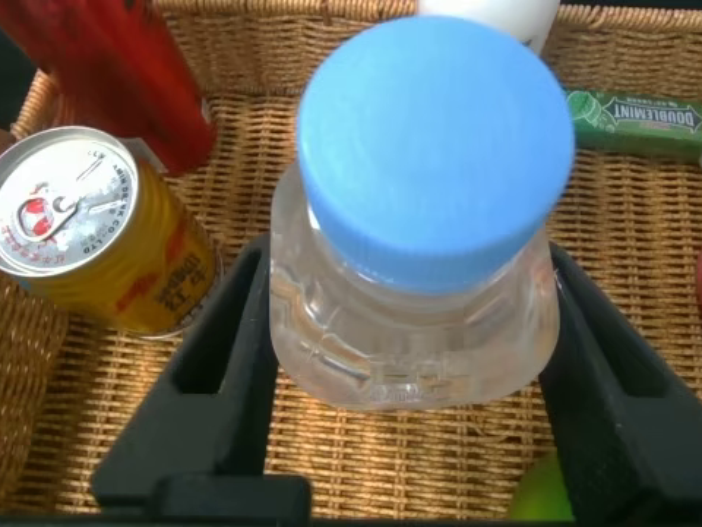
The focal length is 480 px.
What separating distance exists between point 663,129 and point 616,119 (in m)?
0.03

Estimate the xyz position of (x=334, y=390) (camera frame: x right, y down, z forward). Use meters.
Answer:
(-0.003, 0.027, 0.100)

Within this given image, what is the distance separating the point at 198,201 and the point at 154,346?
0.273 ft

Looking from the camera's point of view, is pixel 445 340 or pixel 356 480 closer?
pixel 445 340

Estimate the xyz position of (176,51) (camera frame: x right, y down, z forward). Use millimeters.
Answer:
(-81, -98, 223)

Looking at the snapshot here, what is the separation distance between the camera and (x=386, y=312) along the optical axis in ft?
0.30

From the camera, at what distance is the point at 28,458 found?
226mm

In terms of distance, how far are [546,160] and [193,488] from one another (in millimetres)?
71

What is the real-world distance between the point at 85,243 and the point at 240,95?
0.534 ft

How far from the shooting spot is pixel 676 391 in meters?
0.09

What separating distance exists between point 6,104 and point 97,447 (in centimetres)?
22.9

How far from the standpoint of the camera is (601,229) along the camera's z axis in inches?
9.89

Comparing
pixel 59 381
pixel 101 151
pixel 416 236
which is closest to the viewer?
pixel 416 236

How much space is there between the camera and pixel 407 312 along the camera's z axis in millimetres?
89

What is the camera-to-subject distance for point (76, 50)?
0.19 m

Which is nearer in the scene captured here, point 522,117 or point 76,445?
point 522,117

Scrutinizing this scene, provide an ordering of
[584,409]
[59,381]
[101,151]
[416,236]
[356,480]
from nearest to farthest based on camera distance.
[416,236]
[584,409]
[101,151]
[356,480]
[59,381]

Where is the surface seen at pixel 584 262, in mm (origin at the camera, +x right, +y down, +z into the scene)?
(123, 0, 245)

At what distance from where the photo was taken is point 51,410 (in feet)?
0.78

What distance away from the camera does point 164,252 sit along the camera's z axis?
191mm

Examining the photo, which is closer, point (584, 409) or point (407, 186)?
point (407, 186)

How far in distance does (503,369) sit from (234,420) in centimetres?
5.4

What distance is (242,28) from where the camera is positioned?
10.18 inches
